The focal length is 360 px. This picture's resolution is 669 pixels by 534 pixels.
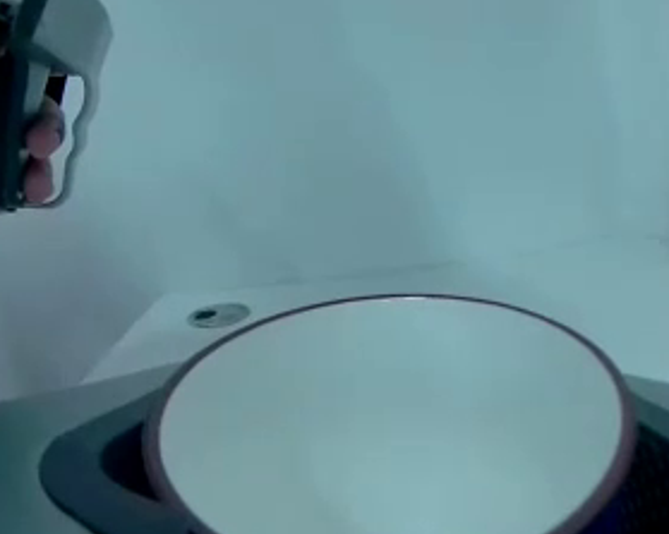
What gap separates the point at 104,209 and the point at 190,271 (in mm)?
136

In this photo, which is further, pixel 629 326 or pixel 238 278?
pixel 238 278

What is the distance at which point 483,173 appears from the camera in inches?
19.38

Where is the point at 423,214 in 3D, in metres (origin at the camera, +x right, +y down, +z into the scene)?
(0.124, -0.072, 0.495)

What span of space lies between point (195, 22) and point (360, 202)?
323mm

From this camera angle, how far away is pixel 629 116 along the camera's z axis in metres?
0.479

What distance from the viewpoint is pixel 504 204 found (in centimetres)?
51.1

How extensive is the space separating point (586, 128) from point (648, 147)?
0.123 meters

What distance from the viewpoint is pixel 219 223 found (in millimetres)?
457

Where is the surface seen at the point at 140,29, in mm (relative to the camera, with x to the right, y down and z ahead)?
(-262, -286, 378)

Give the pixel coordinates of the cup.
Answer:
(387,439)

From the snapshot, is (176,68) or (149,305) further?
(149,305)

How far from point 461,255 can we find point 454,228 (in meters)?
0.043

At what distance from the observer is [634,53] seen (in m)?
0.428

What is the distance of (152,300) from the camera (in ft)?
1.532

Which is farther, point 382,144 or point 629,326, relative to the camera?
point 382,144

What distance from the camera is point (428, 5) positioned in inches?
16.33

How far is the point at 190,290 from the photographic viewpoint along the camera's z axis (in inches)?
18.48
